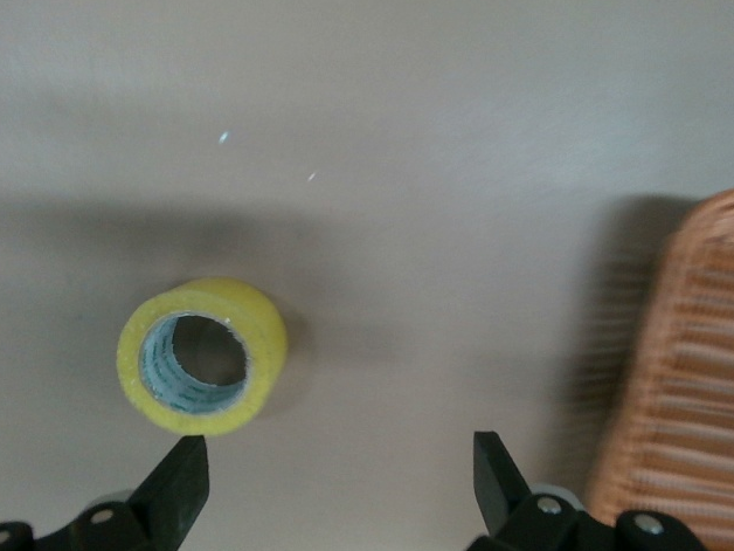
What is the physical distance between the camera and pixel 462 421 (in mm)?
354

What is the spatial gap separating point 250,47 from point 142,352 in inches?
8.77

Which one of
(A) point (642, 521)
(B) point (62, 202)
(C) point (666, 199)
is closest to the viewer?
(A) point (642, 521)

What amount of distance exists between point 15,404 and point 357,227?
313mm

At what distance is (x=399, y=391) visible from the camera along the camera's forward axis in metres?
0.353

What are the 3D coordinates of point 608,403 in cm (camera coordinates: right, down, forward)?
(18.5, 9.8, 34.2)

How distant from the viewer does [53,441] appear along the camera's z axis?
37.1 cm

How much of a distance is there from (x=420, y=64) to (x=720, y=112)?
0.682 ft

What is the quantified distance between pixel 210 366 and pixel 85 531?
266 millimetres

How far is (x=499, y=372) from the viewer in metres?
0.345

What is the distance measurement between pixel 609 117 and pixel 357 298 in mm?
218

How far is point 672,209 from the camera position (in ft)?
1.035

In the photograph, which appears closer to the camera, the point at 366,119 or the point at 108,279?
the point at 366,119

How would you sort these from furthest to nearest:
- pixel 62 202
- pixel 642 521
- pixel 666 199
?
pixel 62 202 → pixel 666 199 → pixel 642 521

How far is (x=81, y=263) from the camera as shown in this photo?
344mm

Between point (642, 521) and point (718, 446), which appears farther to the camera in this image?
point (718, 446)

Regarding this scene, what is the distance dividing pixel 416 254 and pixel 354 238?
4.7cm

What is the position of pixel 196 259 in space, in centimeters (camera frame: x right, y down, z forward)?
(-12.8, -1.2, 34.1)

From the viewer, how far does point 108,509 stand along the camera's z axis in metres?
0.105

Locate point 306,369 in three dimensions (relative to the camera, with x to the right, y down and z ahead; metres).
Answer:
(-0.047, 0.073, 0.353)

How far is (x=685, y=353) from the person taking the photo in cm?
33.0

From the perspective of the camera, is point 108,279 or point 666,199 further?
point 108,279

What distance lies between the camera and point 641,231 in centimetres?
31.9
